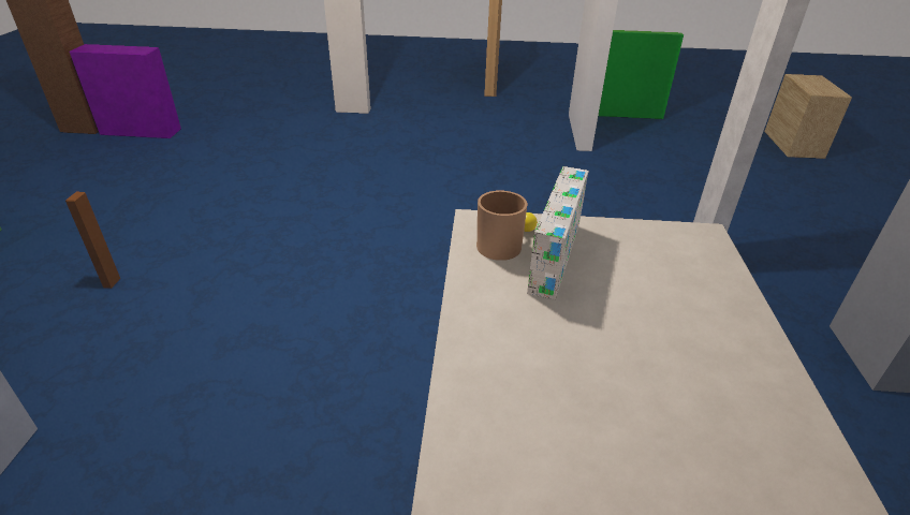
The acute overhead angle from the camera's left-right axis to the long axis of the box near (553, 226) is 71°.
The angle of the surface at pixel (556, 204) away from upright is 90°.
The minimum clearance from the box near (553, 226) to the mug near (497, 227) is 4.0 cm.
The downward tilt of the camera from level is 36°.
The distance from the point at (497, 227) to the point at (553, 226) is 13.2 cm.
